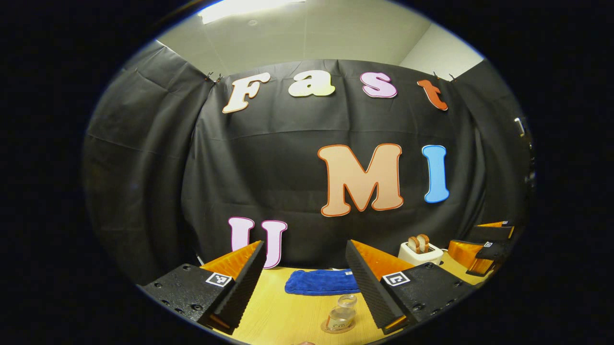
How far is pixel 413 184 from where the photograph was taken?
1.758 feet

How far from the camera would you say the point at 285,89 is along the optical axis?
692mm

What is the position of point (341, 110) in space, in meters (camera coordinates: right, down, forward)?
(0.152, -0.323, 0.612)

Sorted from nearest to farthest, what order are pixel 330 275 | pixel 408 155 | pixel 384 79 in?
pixel 330 275, pixel 408 155, pixel 384 79

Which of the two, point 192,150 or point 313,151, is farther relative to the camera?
point 192,150

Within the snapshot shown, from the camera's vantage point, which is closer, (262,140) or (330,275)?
(330,275)

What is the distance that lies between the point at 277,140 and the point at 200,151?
473mm

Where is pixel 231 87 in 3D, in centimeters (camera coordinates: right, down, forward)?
(-51.0, -67.0, 78.5)

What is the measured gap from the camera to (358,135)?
1.944 feet

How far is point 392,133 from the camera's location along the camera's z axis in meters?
0.574

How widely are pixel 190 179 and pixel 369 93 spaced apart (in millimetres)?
1081

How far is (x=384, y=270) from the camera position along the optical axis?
7.5 centimetres

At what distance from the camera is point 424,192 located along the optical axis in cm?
52.1

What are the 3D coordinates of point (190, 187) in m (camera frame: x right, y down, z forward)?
(-0.635, 0.077, 0.661)

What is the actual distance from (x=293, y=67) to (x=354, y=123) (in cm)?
60.5

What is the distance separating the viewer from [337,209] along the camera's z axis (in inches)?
22.45

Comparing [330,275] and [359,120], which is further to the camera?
[359,120]

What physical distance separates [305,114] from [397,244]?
78.2 cm

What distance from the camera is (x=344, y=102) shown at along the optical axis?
61.8cm

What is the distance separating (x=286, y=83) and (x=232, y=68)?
770mm

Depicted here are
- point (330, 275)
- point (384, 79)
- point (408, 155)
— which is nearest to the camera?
point (330, 275)

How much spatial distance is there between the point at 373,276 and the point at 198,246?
0.957 meters

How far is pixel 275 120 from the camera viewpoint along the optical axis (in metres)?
0.650
